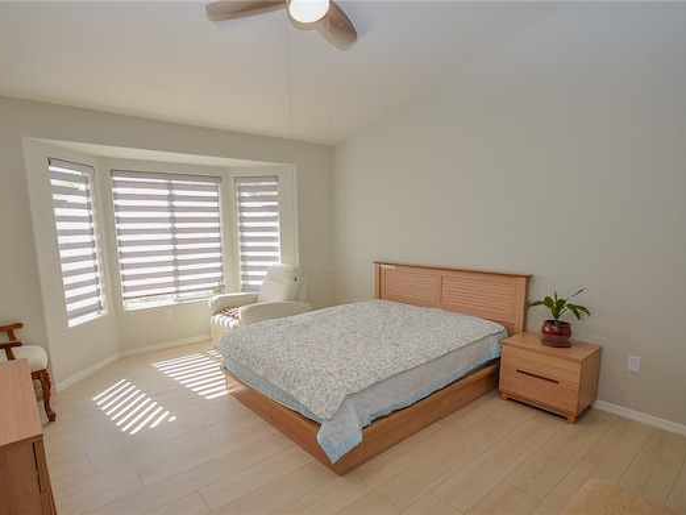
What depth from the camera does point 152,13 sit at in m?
2.21

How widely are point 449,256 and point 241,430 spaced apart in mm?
2560

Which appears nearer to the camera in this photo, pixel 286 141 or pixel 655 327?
pixel 655 327

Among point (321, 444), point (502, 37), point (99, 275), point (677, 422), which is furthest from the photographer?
point (99, 275)

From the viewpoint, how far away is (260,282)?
4.82m

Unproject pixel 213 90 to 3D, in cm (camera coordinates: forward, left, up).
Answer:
(313, 118, 151)

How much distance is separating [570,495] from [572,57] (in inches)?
119

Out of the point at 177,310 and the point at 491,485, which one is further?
the point at 177,310

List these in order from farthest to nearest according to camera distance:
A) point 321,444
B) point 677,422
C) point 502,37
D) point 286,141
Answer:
point 286,141 > point 502,37 > point 677,422 > point 321,444

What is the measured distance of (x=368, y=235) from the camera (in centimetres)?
461

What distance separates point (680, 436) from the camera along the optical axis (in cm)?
256

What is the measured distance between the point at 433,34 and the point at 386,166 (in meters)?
1.53

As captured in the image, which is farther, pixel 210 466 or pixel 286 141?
pixel 286 141

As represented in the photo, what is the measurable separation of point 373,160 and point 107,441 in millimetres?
3786

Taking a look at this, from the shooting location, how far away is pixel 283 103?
359cm

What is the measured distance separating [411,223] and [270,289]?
1.85 m

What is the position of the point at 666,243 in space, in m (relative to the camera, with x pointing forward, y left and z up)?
(2.56, -2.22, 0.10)

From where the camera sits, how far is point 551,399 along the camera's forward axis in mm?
2715

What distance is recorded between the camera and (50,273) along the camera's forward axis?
10.1 feet

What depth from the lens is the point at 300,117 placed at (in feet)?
13.0

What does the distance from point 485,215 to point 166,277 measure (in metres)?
3.70

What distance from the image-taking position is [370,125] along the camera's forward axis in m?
4.38

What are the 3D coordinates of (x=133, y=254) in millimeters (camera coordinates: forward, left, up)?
(4022, 2471, 31)
